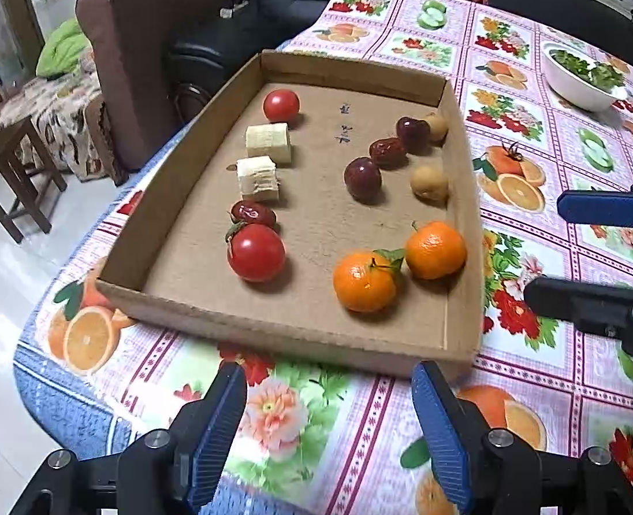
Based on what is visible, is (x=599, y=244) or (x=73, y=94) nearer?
(x=599, y=244)

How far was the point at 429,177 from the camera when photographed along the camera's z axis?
24.2cm

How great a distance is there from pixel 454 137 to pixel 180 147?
22.2cm

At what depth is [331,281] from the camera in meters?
0.214

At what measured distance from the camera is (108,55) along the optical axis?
3.216 feet

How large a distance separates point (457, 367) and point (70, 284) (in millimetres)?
255

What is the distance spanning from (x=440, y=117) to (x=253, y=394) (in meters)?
0.274

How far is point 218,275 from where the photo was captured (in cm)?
21.8

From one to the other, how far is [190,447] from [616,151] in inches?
20.37

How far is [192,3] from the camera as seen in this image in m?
1.152

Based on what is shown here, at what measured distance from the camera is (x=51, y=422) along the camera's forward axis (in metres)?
0.163

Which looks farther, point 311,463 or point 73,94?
point 73,94

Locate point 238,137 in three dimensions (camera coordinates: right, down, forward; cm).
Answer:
(-7.0, -10.8, 30.3)

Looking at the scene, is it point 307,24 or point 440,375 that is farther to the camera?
point 307,24

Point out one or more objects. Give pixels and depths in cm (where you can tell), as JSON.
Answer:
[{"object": "small wooden stool", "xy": [14, 177]}, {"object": "maroon armchair", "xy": [143, 48], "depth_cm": 105.7}, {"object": "fruit-print tablecloth", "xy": [548, 140], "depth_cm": 32.3}]

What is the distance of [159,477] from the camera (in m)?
0.060

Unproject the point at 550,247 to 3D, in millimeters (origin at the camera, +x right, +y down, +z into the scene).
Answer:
(183, -10, 236)

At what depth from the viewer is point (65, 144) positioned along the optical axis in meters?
1.370
